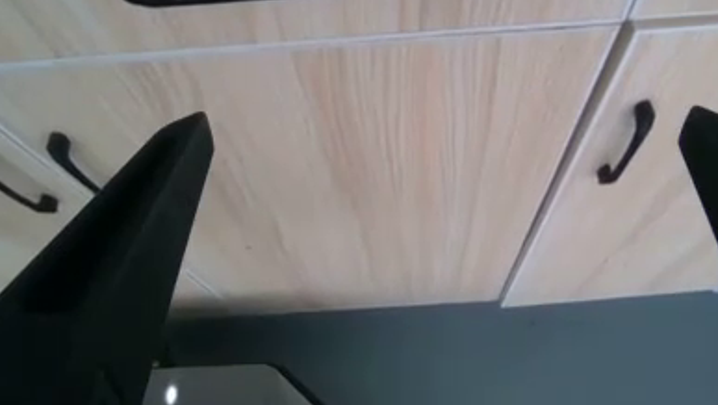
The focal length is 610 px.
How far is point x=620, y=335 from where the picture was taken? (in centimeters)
It's roughly 101.7 cm from the lens.
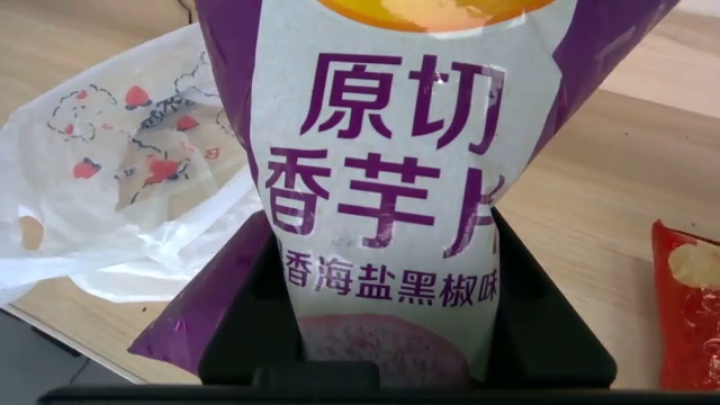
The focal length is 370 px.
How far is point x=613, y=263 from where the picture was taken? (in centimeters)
It's roughly 34.7 cm from the lens.
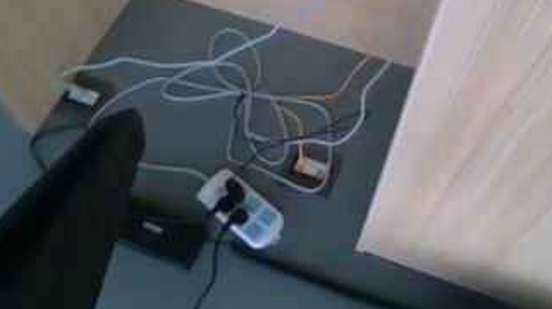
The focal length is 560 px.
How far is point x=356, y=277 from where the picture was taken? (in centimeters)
It's roughly 100.6 cm from the lens.
